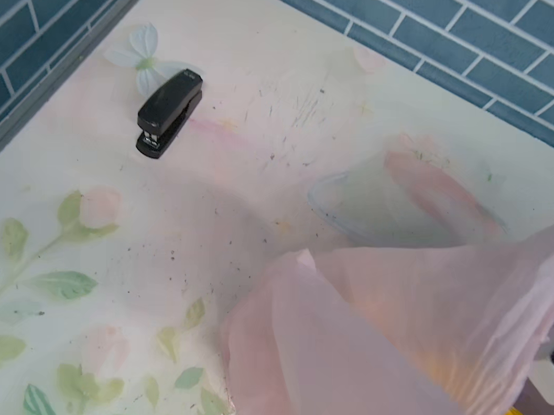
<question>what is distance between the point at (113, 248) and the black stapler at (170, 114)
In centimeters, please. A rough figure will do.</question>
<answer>About 14 centimeters apart.</answer>
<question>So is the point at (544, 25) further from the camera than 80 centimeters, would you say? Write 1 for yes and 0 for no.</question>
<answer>0</answer>
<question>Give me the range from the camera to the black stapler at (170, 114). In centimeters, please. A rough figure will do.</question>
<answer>Roughly 36 centimeters.</answer>
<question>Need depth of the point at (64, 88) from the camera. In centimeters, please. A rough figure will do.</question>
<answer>Around 39 centimeters.</answer>
